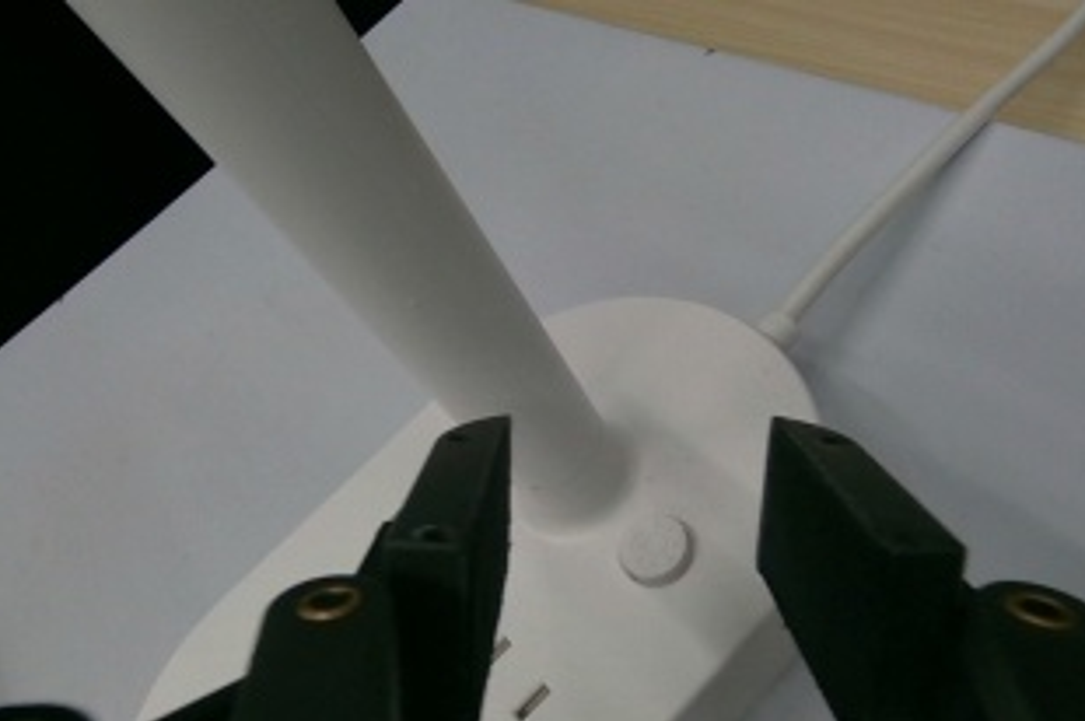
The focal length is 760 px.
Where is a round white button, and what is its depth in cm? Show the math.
Position in the image: (656, 544)
Edges: (631, 575), (683, 523)
Apparent size = sqrt((683 - 631)**2 + (575 - 523)**2) = 74 px
Actual size ~ 1.4 cm
Distance from the camera = focal length * actual size / apparent size = 760 * 1.4 / 74 = 14.4 cm
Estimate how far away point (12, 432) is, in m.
0.322
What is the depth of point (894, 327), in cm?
18.5
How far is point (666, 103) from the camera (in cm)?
26.4
